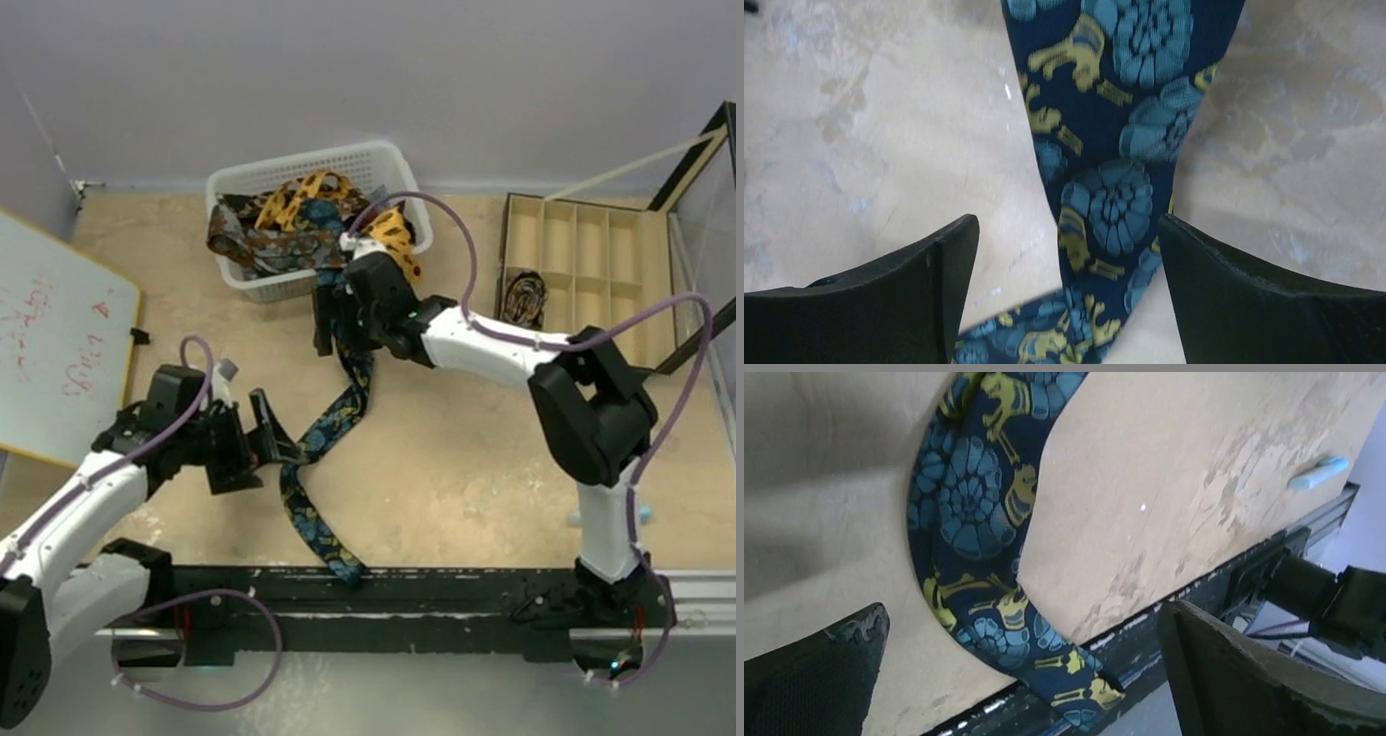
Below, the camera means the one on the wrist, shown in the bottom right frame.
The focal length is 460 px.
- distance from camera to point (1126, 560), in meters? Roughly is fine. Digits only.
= 0.31
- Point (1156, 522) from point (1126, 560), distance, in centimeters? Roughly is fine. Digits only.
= 3
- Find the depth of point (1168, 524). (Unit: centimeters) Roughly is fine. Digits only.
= 33
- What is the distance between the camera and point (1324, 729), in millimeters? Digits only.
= 70
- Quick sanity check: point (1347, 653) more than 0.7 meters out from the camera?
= No
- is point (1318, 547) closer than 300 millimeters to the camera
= No
